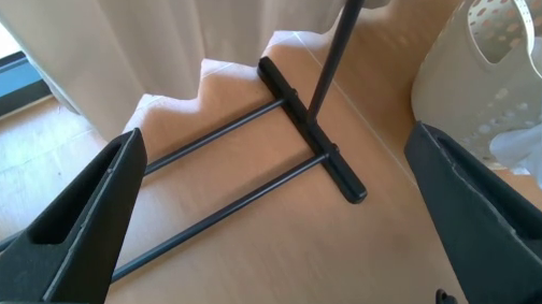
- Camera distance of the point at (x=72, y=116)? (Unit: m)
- 0.786 m
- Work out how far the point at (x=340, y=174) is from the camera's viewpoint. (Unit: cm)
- 76.1 cm
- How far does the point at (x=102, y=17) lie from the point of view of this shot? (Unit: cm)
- 55.3 cm
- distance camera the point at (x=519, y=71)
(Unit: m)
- 0.519 m
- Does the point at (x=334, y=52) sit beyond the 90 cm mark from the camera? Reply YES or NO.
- NO
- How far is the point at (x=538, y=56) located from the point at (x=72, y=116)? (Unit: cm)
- 88.0 cm
